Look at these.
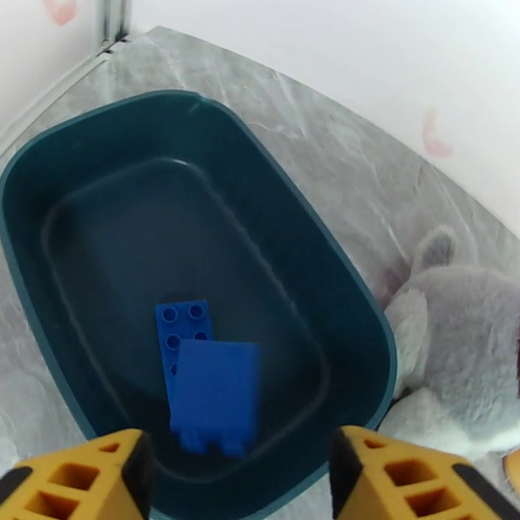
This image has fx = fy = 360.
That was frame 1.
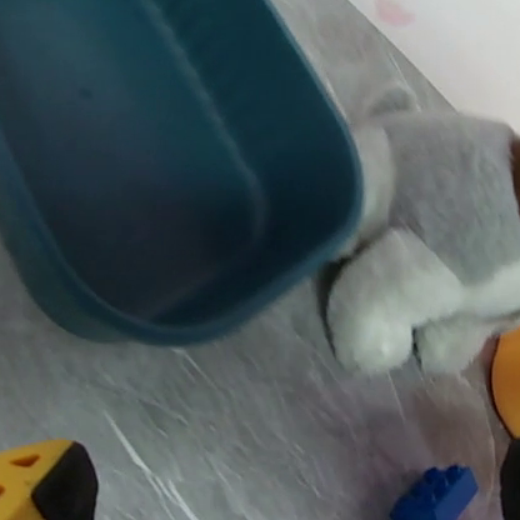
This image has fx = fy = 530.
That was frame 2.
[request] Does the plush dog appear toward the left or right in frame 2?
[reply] right
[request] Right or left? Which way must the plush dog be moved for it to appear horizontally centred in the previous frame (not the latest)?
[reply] left
